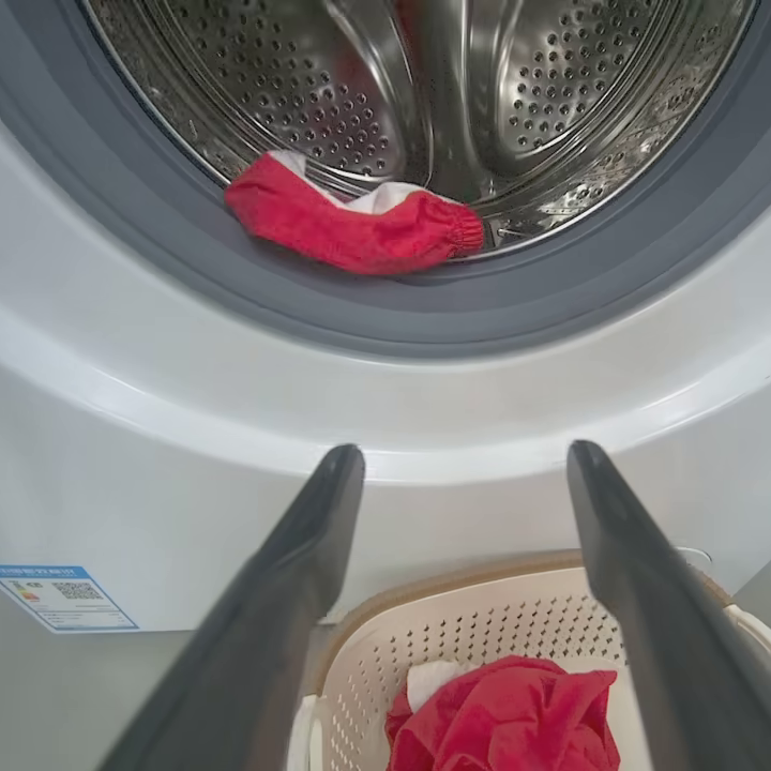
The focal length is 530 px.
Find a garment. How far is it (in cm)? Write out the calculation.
Location: (357, 226)
Endpoints: (228, 186), (471, 253)
Size in the image = sqrt((471 - 228)**2 + (253 - 186)**2) = 252 px
Real size ~ 12.8 cm
Depth = focal length * real size / size in the image = 530 * 12.8 / 252 = 26.9 cm
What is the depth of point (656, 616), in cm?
6.8
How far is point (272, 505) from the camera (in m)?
0.315
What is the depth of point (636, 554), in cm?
7.7
